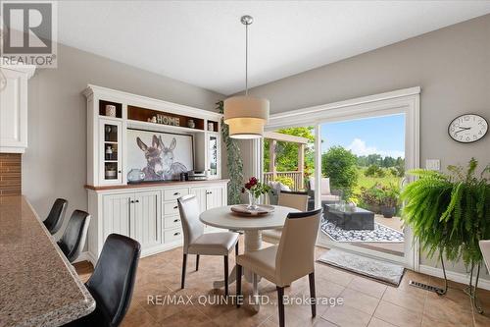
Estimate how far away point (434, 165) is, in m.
2.658
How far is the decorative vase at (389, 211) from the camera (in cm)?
319.1
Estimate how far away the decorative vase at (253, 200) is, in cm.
263.2
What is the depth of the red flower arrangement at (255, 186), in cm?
255.5
